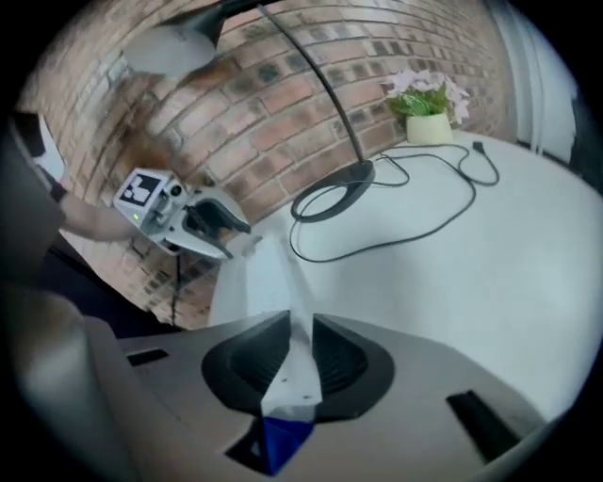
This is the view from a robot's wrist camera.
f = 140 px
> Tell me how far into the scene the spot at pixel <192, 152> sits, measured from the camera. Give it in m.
Approximately 0.236 meters.
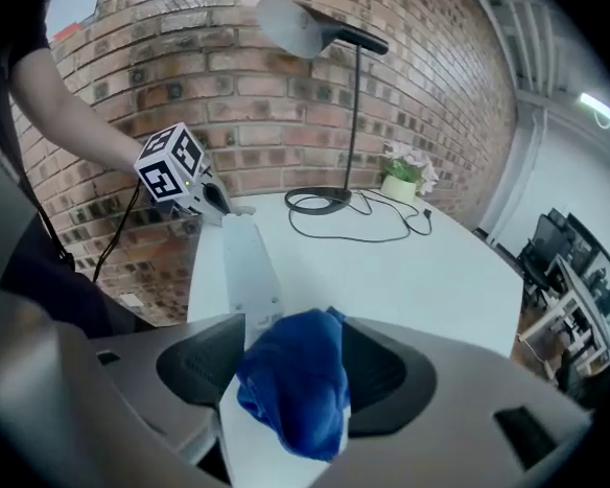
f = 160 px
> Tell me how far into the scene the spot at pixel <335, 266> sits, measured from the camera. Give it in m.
Approximately 0.248 meters.
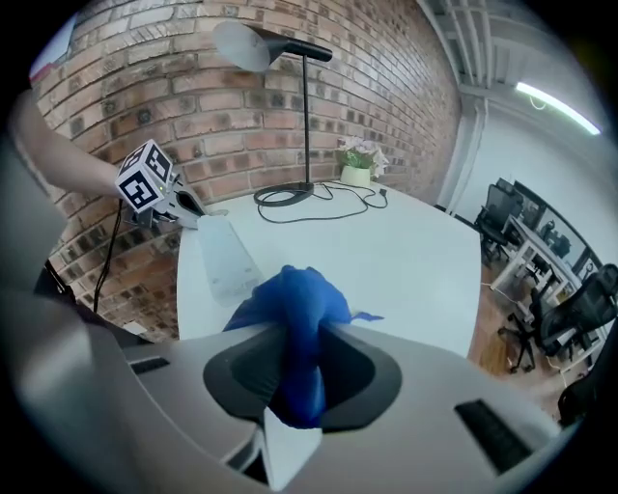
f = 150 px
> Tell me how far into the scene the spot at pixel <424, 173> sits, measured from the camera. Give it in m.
Approximately 1.299 meters.
